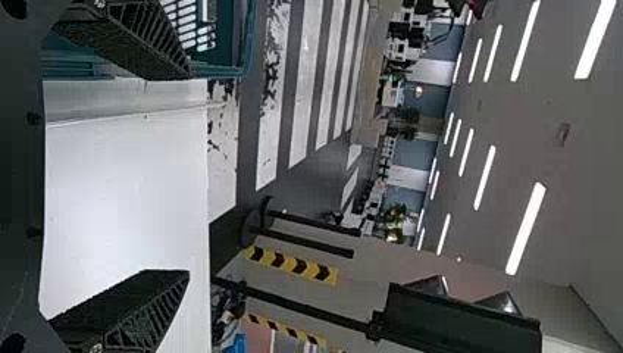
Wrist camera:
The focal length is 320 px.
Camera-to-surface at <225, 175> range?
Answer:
215cm
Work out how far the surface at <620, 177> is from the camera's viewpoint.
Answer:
240cm
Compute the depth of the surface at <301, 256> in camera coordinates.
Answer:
268cm
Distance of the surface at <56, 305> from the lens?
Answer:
37cm
